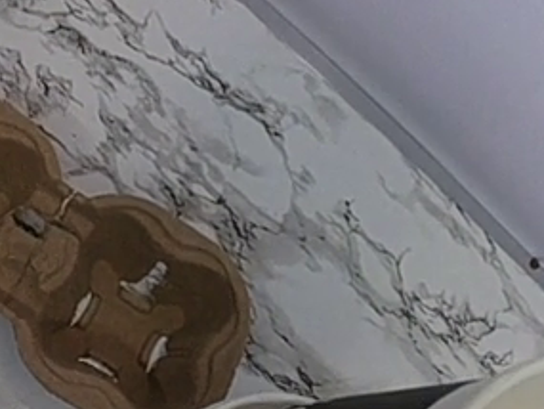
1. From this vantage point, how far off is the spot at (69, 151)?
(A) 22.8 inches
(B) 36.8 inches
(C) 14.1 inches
(C) 14.1 inches
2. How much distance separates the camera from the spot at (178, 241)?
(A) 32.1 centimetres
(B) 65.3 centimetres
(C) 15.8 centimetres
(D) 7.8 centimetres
(A) 32.1 centimetres
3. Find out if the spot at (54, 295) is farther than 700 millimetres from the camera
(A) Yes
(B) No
(B) No
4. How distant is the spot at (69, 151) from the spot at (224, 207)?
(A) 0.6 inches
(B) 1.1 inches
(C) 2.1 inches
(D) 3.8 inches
(D) 3.8 inches
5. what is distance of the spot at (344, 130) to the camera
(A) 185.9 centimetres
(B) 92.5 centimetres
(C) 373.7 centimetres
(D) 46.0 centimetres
(D) 46.0 centimetres
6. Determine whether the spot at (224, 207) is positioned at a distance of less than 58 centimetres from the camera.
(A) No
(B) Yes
(B) Yes
